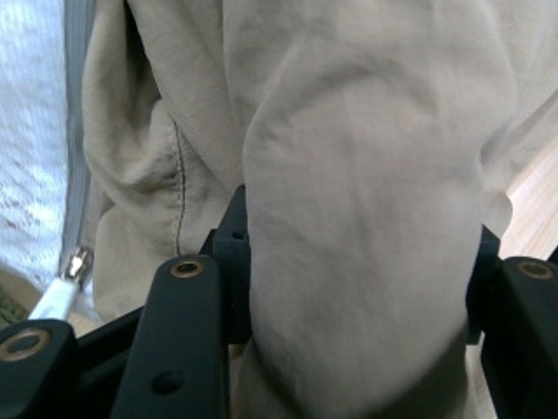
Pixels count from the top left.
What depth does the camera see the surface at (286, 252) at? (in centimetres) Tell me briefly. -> Close to 7.2 cm.
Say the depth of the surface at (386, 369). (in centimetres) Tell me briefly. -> About 6.4 cm.
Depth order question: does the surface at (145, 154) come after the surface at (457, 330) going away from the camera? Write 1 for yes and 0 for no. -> 1
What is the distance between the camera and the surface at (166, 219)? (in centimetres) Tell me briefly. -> About 12.9 cm from the camera.
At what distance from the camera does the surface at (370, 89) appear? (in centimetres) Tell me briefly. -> Close to 6.3 cm.
